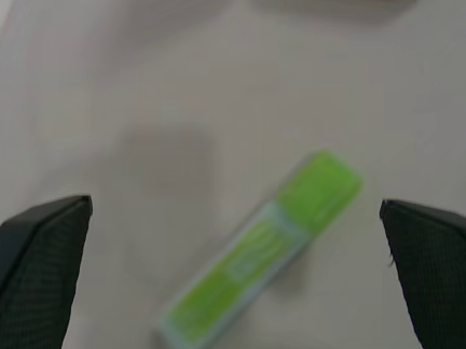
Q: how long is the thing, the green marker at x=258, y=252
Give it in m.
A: I'd put the green marker at x=258, y=252 at 0.114 meters.
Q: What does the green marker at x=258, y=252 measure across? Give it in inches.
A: About 1.0 inches, judging by the image.
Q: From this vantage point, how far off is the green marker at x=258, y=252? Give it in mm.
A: About 189 millimeters.
